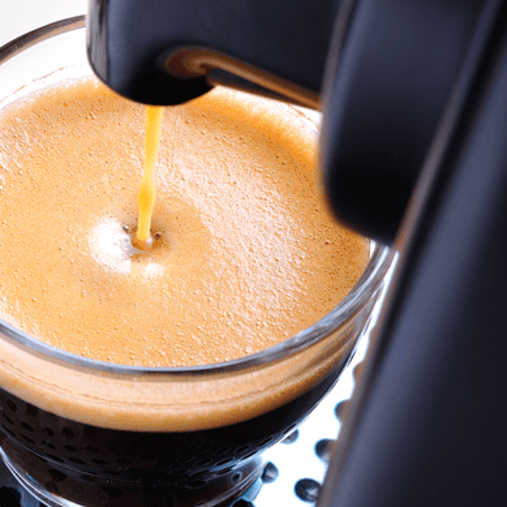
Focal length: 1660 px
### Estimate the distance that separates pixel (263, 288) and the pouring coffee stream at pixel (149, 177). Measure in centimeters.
2.2 centimeters

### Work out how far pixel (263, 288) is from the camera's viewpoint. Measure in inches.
9.0 inches

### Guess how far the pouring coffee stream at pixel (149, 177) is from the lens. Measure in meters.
0.231 meters

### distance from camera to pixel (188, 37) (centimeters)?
18.3 centimeters

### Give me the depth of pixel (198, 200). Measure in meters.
0.239 meters

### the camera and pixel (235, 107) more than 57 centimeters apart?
No

